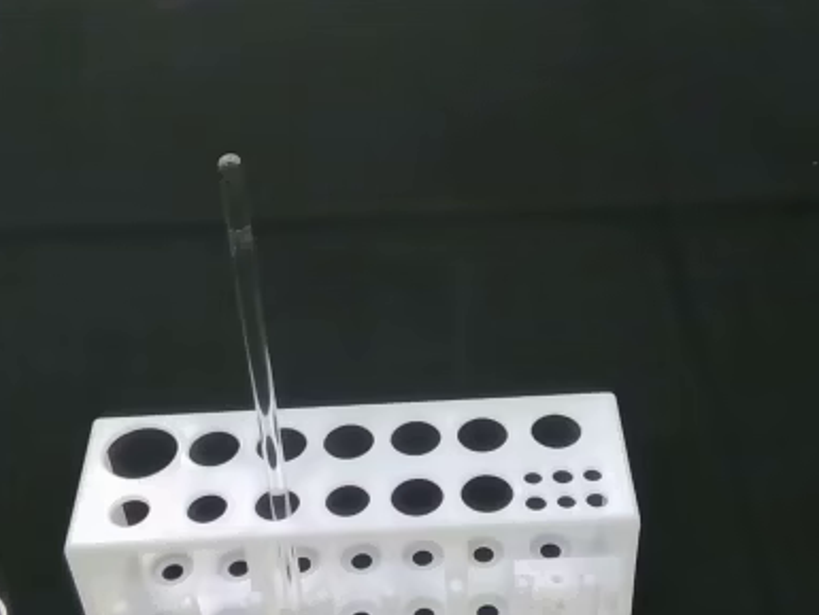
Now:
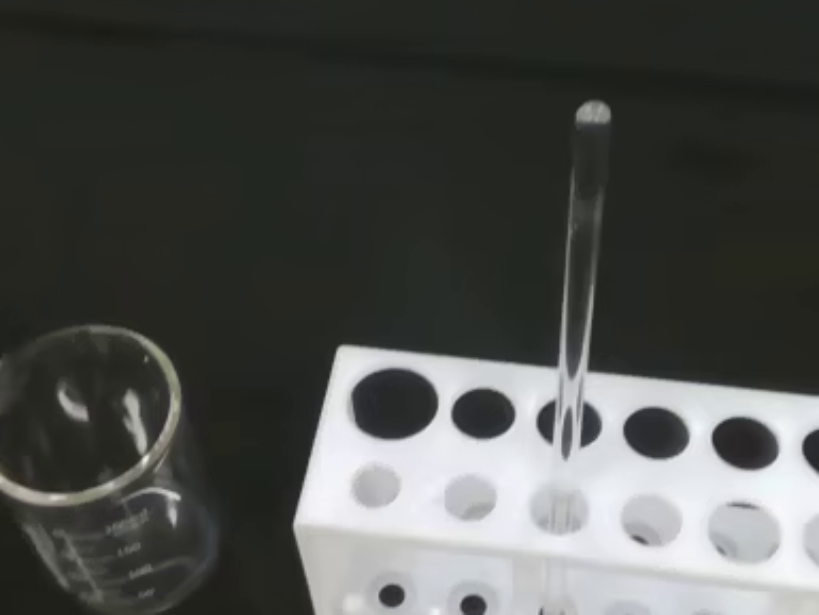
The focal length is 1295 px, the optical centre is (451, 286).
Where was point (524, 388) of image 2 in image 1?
[245, 427]
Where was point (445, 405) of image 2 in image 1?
[183, 448]
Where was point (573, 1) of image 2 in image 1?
[280, 176]
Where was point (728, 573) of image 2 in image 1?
[407, 524]
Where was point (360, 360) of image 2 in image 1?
[113, 426]
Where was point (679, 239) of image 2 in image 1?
[379, 336]
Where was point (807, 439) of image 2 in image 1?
[460, 429]
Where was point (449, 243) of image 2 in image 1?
[192, 365]
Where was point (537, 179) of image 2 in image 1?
[261, 308]
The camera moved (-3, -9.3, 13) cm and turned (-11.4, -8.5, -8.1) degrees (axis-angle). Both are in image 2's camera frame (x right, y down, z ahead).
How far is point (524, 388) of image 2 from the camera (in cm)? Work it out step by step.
Match in image 1: (245, 427)
Lens distortion: small
With the camera's turn undone = (245, 427) rotated by (11.4, 8.5, 8.1) degrees = (439, 152)
Parallax in y = 152 − 388 = -236 px
Pixels from centre = 152 − 286 = -134 px
Depth = (focal length × move down − pixels from centre × move ahead) / parallax = (1295 × (-9.3) − (-134) × 13) / (-236) = (-12043.5 − (-1742)) / (-236) = -10301.5 / (-236) = 43.7 cm
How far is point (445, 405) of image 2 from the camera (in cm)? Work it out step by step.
Match in image 1: (183, 448)
Lens distortion: small
With the camera's turn undone = (183, 448) rotated by (11.4, 8.5, 8.1) degrees = (378, 164)
Parallax in y = 164 − 405 = -241 px
Pixels from centre = 164 − 286 = -122 px
Depth = (focal length × move down − pixels from centre × move ahead) / parallax = (1295 × (-9.3) − (-122) × 13) / (-241) = (-12043.5 − (-1586)) / (-241) = -10457.5 / (-241) = 43.4 cm
